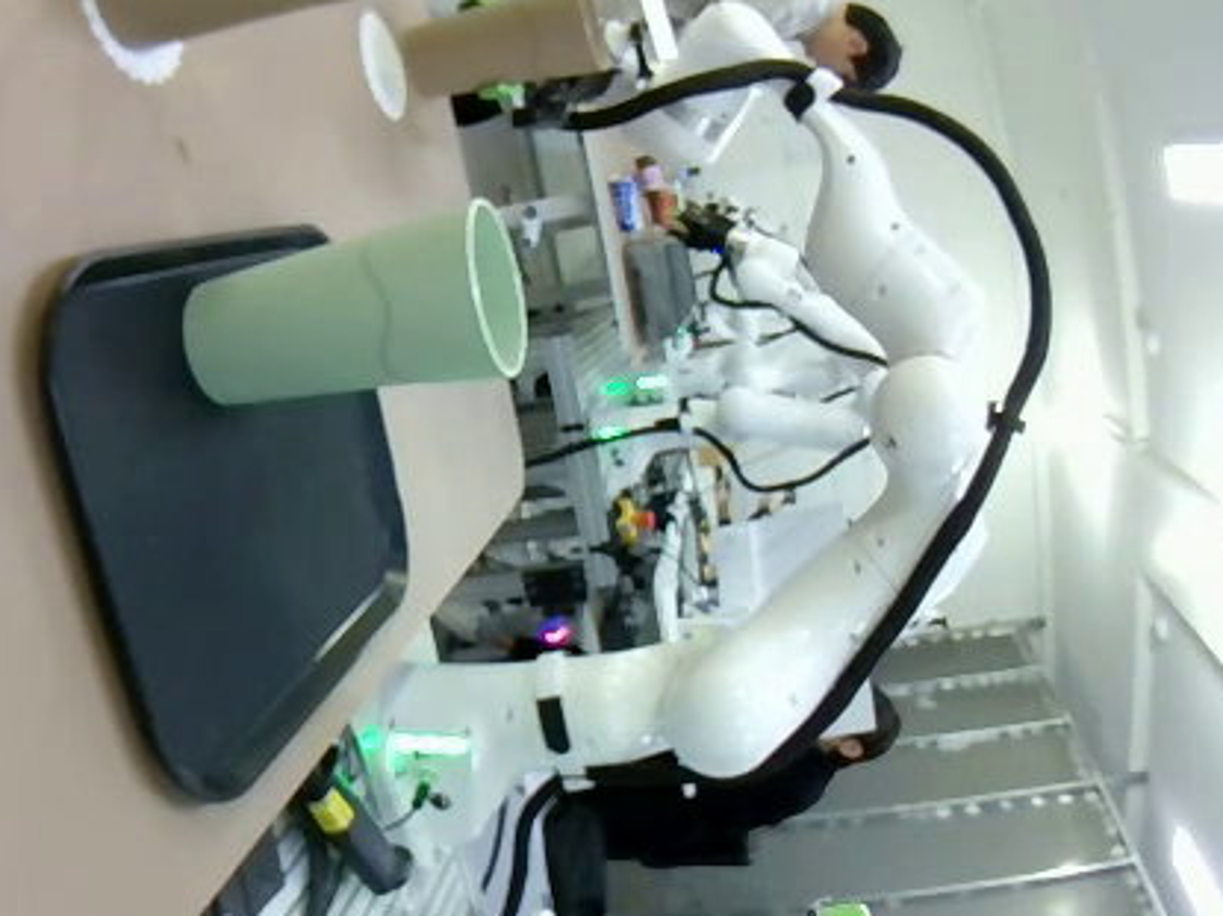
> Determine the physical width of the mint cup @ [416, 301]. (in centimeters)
I'd estimate 7.1 cm.
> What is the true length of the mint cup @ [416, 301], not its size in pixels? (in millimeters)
Best guess, 171 mm.
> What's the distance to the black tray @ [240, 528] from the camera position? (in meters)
It's 0.563 m away.
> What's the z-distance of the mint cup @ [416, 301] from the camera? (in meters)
Estimated at 0.475 m.
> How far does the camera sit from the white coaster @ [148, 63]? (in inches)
Its depth is about 20.2 in.
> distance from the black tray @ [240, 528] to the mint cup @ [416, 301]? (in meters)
I get 0.165 m.
